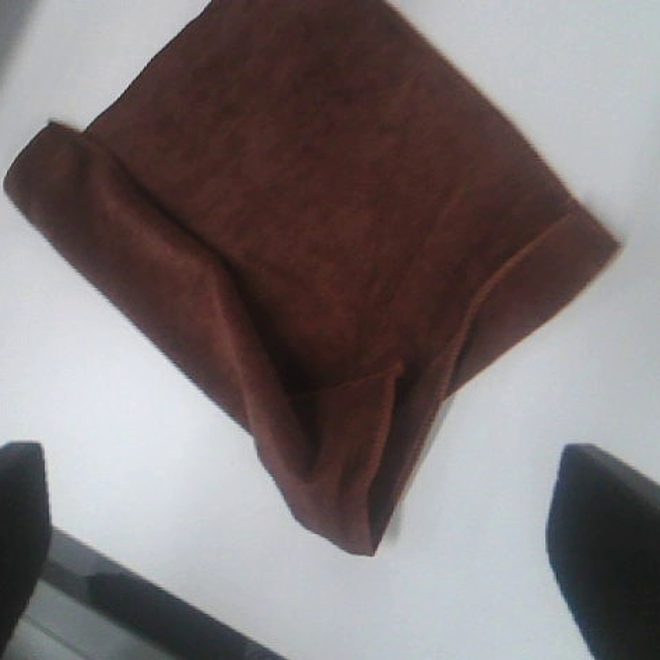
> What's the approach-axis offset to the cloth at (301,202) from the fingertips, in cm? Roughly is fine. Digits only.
28
